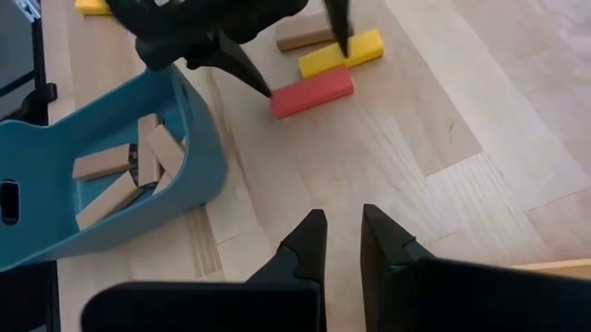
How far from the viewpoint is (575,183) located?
0.205 m

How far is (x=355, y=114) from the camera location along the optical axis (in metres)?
0.264

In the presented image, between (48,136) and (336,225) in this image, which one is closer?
(336,225)

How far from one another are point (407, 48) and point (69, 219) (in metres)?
0.380

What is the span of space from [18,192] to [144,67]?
0.181 meters

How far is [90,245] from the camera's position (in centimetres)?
25.1

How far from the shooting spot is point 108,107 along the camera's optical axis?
293mm

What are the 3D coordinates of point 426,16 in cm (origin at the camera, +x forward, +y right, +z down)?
(27.0, 11.8, -13.8)

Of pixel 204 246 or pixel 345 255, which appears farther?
pixel 204 246

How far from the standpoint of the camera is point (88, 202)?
31.9 cm

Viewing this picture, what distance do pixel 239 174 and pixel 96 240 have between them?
12.9cm

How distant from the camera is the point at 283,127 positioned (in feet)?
0.920

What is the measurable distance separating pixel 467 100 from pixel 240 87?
209 mm

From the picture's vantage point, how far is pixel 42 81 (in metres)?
0.401

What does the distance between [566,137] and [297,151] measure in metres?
0.202

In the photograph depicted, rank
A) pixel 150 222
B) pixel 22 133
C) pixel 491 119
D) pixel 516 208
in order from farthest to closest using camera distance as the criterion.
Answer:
pixel 22 133
pixel 150 222
pixel 491 119
pixel 516 208

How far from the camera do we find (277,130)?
28.1 centimetres

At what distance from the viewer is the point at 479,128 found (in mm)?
232

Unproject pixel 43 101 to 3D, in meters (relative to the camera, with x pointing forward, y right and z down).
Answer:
(0.385, -0.329, -0.086)

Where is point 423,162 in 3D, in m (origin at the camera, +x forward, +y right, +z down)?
(0.237, 0.101, -0.004)

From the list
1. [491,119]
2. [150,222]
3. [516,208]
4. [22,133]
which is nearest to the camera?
[516,208]

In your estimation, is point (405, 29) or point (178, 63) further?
point (178, 63)
